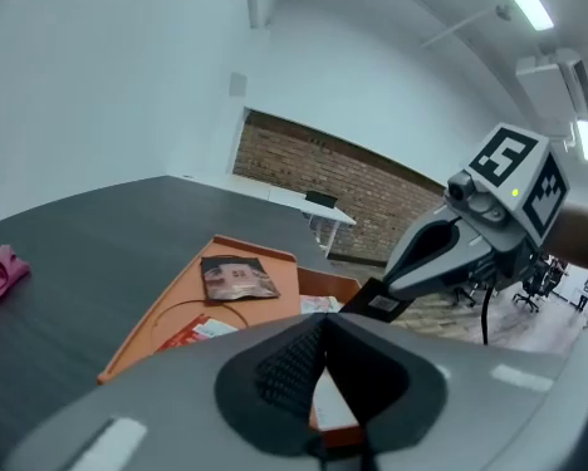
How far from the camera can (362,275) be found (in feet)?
6.839

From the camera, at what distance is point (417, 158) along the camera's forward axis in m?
1.758

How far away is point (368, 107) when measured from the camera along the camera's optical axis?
5.036 ft

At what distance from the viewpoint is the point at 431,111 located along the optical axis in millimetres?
1557

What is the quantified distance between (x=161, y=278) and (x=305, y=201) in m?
1.205

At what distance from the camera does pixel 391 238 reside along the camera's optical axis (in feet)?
7.416

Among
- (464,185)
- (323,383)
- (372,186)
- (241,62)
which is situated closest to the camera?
(464,185)

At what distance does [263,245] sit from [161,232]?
243 mm

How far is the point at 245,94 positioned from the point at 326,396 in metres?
1.886

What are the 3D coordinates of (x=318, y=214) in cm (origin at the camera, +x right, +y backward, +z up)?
(15.1, -117.0, 13.3)

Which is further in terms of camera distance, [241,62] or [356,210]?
[356,210]

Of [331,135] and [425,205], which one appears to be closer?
[331,135]

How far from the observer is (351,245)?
7.333 feet

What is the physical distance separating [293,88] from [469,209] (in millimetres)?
1852

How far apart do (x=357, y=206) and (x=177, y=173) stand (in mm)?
1750

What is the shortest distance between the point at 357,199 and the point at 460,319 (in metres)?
1.796

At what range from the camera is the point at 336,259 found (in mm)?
2275

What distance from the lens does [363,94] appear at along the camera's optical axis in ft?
4.874

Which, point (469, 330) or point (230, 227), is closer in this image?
point (230, 227)

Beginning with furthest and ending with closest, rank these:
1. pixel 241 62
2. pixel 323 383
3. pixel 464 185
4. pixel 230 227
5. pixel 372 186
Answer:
pixel 372 186, pixel 241 62, pixel 230 227, pixel 323 383, pixel 464 185

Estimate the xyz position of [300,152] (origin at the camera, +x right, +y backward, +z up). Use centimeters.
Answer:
(5.5, -179.6, 82.8)

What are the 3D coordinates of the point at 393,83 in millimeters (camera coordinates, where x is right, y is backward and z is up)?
(985, -1443, 1578)

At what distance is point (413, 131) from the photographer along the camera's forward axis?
1639 mm
